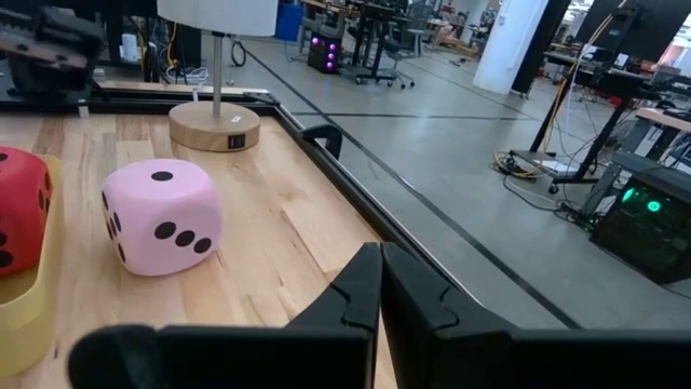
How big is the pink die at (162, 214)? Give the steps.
Real size ≈ 10.1 cm
Edges: (151, 160), (175, 271)
Size in the image = √((175 − 151)² + (271 − 160)²) = 114 px
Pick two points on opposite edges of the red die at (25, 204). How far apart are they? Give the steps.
Real size ≈ 9.2 cm
Edges: (25, 152), (25, 268)
Size in the image = 268 − 152 = 116 px
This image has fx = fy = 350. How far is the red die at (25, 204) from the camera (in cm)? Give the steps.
Distance from the camera = focal length × real size ÷ size in the image = 350 × 9.2 ÷ 116 = 27.8 cm
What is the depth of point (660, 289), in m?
2.043
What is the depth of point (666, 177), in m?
2.071
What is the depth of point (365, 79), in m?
5.063
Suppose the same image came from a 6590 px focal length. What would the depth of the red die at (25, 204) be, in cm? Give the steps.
Distance from the camera = focal length × real size ÷ size in the image = 6590 × 9.2 ÷ 116 = 522.7 cm
